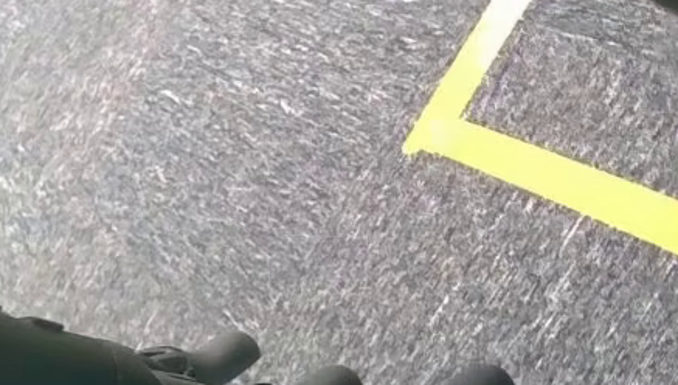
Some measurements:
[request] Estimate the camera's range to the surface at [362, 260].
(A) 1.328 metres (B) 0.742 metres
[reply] (B) 0.742 metres
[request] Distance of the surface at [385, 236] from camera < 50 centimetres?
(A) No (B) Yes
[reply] (A) No
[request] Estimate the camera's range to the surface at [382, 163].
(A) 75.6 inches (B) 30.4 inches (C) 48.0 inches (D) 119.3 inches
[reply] (B) 30.4 inches
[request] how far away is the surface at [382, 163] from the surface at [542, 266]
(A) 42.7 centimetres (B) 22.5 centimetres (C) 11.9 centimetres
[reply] (B) 22.5 centimetres
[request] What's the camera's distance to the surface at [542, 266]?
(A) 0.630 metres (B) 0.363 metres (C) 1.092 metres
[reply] (A) 0.630 metres
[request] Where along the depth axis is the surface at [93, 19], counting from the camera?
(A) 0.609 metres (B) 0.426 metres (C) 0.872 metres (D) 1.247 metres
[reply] (D) 1.247 metres
